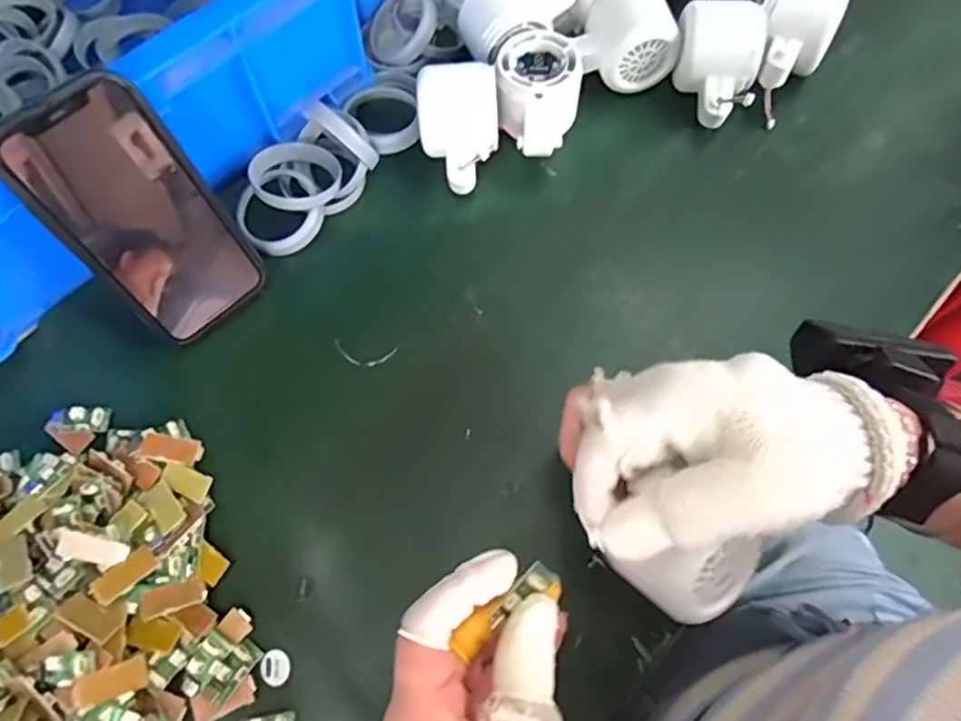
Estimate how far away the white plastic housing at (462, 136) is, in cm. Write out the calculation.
Endpoints: (454, 63), (463, 195)
True size ≈ 8.9 cm
Size in pixels = √((463 - 454)² + (195 - 63)²) = 132 px
Focal length ≈ 640 px
Depth = focal length × true size / size in pixels = 640 × 8.9 / 132 = 43.2 cm
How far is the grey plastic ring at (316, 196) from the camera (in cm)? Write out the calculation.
Endpoints: (247, 176), (341, 176)
True size ≈ 6.3 cm
Size in pixels = 341 - 247 = 94 px
Depth = focal length × true size / size in pixels = 640 × 6.3 / 94 = 42.9 cm
